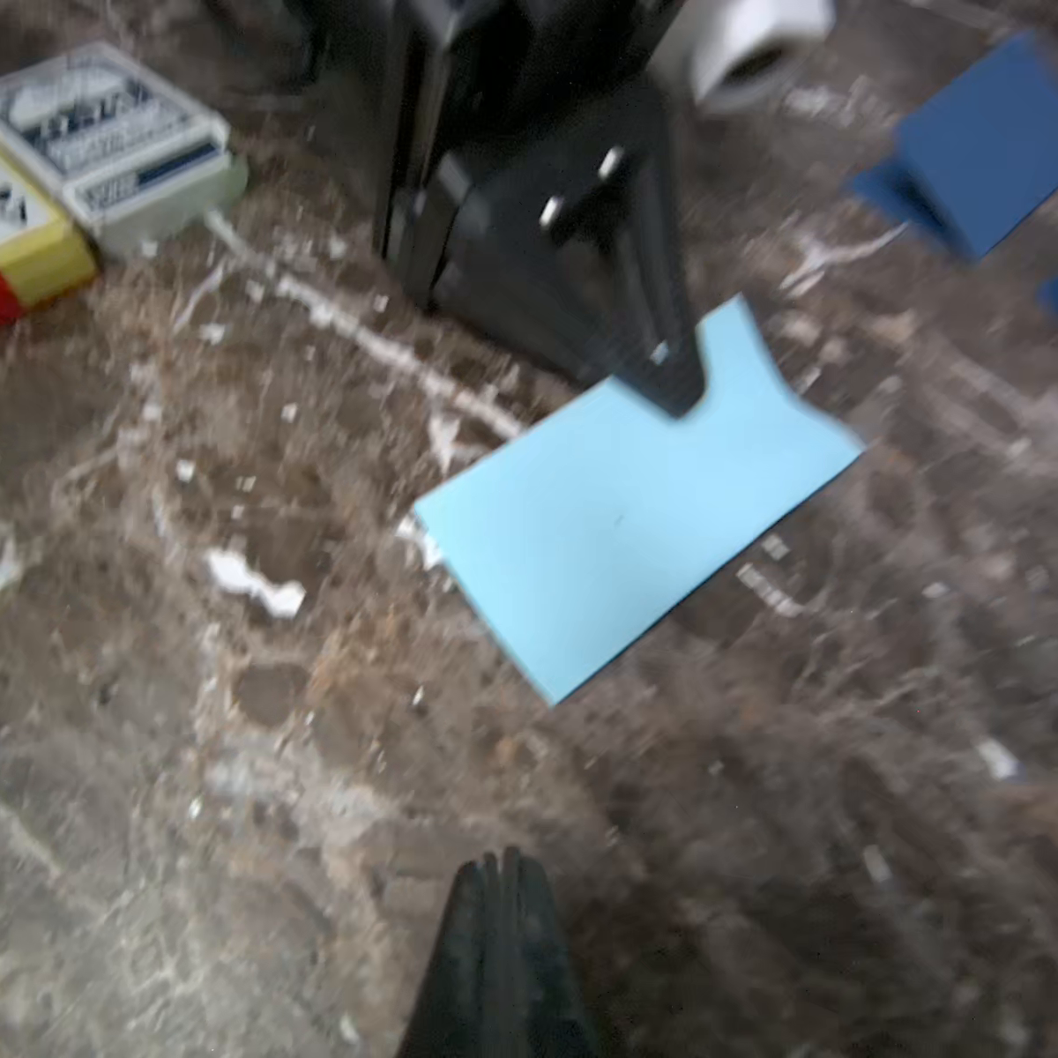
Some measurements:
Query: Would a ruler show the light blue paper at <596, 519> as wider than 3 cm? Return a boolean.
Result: true
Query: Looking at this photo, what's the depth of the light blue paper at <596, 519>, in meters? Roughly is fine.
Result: 0.16 m
